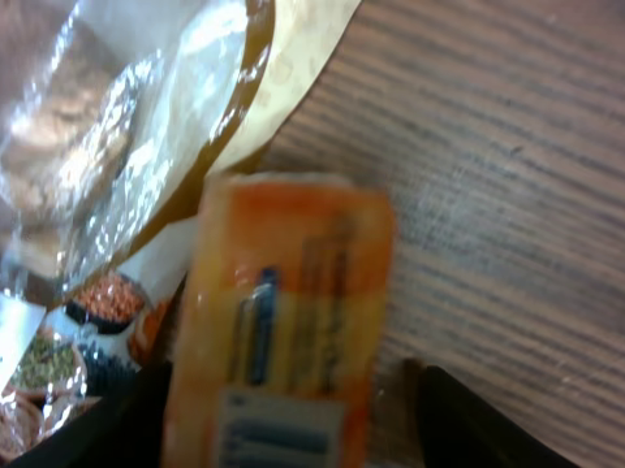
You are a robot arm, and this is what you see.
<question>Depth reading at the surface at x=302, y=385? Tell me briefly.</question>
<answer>Roughly 63 millimeters from the viewpoint.</answer>
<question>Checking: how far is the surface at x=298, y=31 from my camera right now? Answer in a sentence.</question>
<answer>That's 93 millimeters.</answer>
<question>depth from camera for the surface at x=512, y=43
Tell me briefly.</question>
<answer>101 millimeters, roughly.</answer>
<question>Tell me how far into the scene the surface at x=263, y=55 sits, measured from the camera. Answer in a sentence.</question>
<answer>It's 92 millimeters away.</answer>
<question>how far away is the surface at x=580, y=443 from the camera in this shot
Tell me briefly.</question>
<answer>100 millimeters.</answer>
